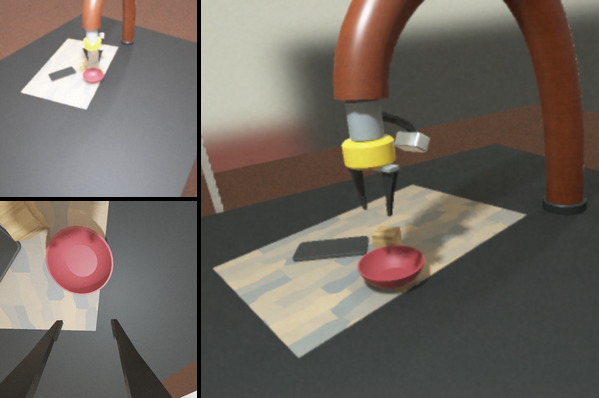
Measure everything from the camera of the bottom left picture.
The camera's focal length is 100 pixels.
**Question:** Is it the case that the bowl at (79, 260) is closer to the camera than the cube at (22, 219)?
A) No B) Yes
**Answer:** A

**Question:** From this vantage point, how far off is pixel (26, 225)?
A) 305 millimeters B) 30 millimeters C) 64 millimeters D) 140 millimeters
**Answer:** D

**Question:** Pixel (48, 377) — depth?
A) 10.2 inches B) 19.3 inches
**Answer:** B

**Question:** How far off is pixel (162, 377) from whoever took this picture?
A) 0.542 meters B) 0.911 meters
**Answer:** A

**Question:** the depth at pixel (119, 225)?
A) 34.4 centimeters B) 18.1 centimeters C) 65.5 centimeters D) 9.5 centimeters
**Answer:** B

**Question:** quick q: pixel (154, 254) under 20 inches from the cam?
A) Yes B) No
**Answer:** A

